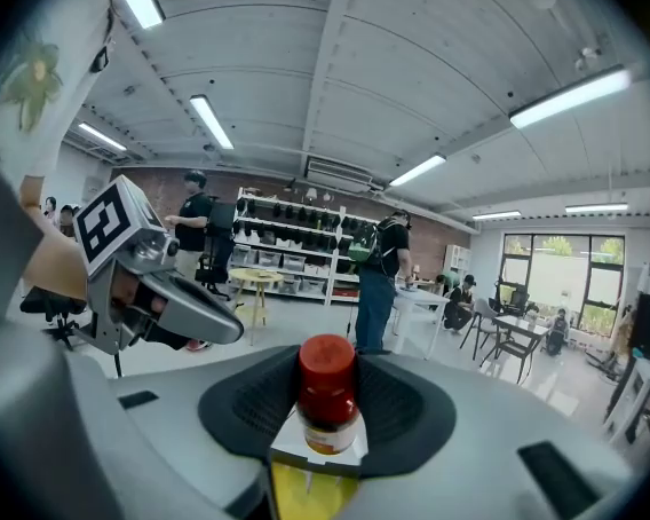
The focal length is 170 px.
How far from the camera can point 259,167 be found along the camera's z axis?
3.481 m

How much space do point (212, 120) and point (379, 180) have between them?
10.762 feet

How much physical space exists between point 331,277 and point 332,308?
0.616 m

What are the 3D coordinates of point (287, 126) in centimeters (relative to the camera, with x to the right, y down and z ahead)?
(-57.8, -205.3, 224.0)

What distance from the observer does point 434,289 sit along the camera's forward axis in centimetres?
426.7

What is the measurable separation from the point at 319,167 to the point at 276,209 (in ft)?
3.728

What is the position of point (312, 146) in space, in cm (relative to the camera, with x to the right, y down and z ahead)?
(-21.8, -202.0, 273.1)

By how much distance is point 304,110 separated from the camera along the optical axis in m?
1.859

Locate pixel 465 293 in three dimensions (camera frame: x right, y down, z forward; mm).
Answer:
(2618, 635, 2662)

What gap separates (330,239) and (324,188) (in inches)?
51.17

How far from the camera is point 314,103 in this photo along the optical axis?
1523mm

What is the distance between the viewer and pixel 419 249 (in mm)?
4411

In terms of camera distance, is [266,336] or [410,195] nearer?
[266,336]

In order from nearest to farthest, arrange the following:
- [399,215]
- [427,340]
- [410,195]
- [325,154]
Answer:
[399,215] → [427,340] → [325,154] → [410,195]

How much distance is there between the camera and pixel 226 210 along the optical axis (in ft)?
10.279

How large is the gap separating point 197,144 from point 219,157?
58.5cm

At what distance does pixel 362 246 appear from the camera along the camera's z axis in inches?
62.86

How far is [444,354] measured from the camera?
74.64 inches

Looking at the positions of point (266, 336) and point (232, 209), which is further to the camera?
point (232, 209)

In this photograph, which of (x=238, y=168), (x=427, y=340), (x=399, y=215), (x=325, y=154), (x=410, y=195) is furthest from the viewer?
(x=410, y=195)

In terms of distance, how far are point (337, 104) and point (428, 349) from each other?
10.562ft

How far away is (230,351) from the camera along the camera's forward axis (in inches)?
57.24

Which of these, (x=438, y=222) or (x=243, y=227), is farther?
(x=438, y=222)
